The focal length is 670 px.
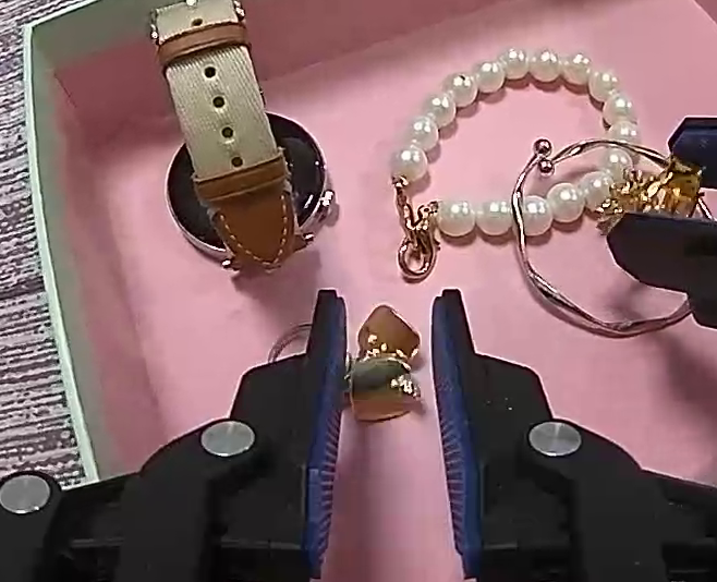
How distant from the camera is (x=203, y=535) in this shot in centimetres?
7.1

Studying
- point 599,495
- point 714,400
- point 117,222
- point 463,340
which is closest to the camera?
point 599,495

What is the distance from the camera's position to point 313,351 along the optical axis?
10.8cm

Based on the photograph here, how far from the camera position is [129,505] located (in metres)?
0.075

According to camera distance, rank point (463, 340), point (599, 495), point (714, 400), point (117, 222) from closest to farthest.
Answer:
point (599, 495) → point (463, 340) → point (714, 400) → point (117, 222)

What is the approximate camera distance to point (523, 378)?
0.333 ft

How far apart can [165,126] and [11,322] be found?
0.223 ft

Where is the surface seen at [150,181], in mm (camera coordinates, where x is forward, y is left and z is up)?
(171, 55, 28)

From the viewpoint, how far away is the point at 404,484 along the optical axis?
141 millimetres

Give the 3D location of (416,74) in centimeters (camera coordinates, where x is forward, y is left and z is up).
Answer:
(18.1, -1.6, 6.0)

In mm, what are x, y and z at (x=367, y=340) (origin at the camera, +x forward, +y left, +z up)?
(151, -2, -11)

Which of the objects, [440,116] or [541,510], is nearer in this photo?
[541,510]

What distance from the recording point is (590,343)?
14.9 centimetres

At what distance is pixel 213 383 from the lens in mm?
150

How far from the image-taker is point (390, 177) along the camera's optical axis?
0.552 feet

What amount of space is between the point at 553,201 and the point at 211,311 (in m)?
0.086

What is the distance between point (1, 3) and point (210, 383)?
16.4 centimetres

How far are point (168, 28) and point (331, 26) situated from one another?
2.52 inches

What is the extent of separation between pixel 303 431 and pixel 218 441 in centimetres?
1.2

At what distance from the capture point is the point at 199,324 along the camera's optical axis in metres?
0.156

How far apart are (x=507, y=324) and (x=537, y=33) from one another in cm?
9.2

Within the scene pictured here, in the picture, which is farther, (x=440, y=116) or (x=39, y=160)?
(x=440, y=116)

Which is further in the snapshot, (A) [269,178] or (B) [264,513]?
(A) [269,178]
